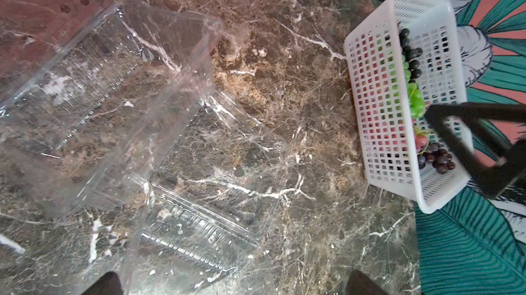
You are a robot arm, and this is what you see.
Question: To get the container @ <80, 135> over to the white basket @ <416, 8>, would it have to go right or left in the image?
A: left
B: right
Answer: B: right

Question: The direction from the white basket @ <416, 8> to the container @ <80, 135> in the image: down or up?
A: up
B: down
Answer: B: down

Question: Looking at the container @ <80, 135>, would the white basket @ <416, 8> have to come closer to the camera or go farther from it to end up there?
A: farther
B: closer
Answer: B: closer

